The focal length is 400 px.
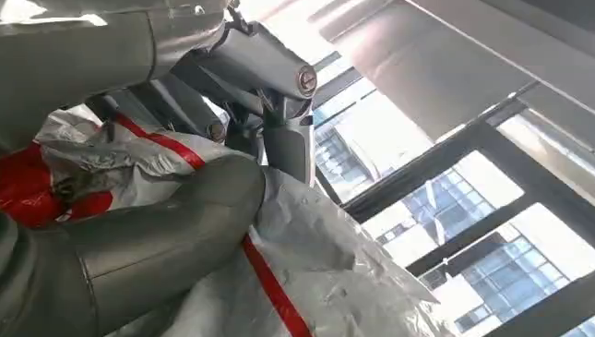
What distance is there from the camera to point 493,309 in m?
2.276

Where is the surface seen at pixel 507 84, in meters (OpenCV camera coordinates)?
(1.430, -0.574, 2.737)

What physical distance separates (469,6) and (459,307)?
2289 mm

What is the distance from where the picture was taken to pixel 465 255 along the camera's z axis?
8.044ft

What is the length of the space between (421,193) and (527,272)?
77.7 centimetres

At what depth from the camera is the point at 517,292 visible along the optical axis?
2.255 meters

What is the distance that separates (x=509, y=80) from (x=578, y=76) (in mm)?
381

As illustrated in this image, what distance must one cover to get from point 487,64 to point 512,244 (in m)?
1.295

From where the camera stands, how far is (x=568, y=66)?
8.437 feet

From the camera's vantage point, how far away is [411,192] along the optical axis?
9.186 ft

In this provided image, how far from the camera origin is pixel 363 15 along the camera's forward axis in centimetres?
372.8

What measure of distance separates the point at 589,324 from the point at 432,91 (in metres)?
1.697

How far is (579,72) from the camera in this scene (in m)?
2.527

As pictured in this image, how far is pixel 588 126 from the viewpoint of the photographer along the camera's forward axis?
2.430m

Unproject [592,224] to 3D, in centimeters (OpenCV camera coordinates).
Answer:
(159.0, 30.3, 220.5)

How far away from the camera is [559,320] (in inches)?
80.76

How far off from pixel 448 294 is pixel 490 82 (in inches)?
58.06

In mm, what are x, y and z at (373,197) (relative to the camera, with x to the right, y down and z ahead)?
(531, 201, 2843)
